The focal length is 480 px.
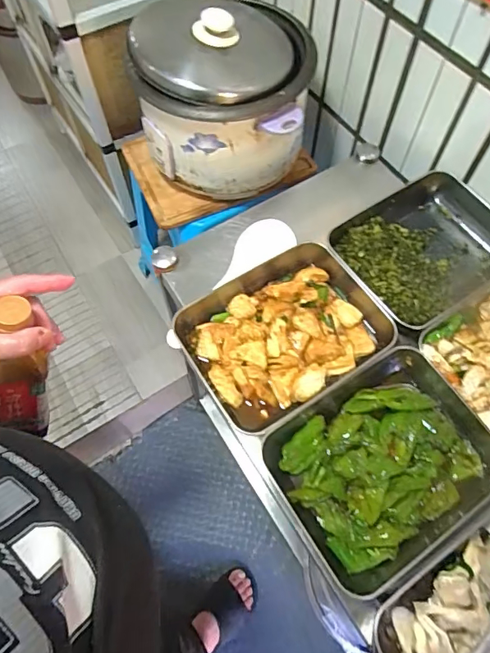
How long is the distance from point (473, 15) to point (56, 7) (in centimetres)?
67.6

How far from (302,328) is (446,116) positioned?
0.41 metres

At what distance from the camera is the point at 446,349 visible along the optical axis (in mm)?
636

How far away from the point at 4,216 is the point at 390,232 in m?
1.20

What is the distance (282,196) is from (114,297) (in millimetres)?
708

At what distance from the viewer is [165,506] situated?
132.0cm

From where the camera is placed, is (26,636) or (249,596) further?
(249,596)

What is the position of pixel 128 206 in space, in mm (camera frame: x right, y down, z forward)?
(-314, -340, 1289)

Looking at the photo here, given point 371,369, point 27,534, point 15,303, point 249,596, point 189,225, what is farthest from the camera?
point 249,596

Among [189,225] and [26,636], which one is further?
[189,225]

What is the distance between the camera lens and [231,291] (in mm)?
673

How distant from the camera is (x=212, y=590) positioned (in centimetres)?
124.5

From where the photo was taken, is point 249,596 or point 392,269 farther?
point 249,596

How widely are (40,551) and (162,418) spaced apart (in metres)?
1.10

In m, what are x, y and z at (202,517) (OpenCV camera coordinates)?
(-0.107, 0.484, 1.305)

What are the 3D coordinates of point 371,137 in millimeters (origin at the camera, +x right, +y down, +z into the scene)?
(244, -368, 877)

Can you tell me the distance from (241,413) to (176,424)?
0.79 meters

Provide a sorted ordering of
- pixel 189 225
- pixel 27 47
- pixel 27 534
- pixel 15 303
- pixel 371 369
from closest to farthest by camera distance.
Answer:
pixel 27 534, pixel 15 303, pixel 371 369, pixel 189 225, pixel 27 47

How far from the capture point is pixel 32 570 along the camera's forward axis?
0.961ft

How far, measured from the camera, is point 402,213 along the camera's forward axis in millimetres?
756

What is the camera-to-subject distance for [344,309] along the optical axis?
26.67 inches

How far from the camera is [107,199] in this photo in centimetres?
137.2

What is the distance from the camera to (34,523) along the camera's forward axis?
0.31 meters
